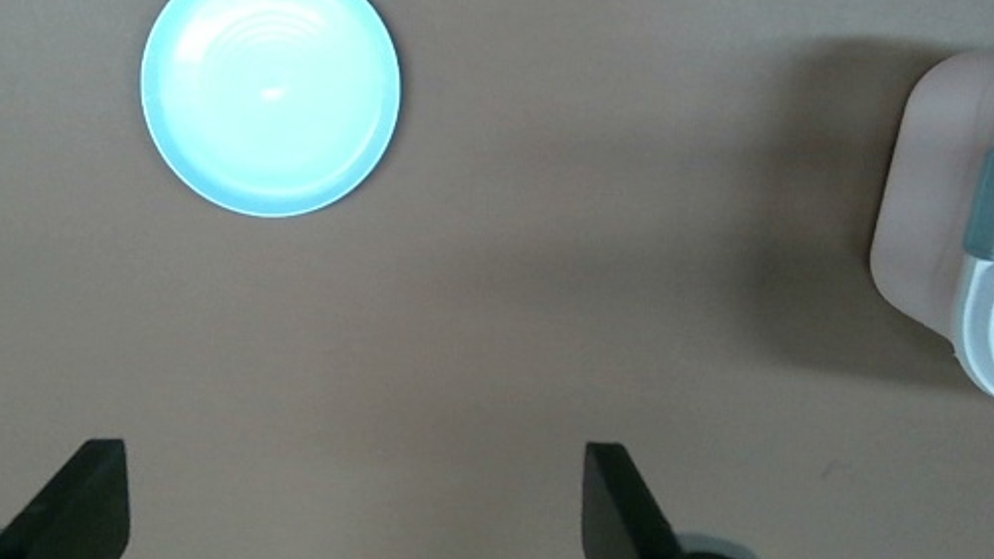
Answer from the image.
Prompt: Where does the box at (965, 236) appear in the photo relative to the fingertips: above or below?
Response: Above

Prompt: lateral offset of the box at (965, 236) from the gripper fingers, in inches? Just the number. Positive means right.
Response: +13.0

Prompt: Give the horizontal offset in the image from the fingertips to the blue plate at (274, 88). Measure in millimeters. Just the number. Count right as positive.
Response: -85

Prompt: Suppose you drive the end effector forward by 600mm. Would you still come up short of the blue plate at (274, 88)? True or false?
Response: False

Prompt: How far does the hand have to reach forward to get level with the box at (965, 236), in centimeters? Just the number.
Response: 27.7

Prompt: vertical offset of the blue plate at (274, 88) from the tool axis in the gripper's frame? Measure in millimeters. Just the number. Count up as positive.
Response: +104

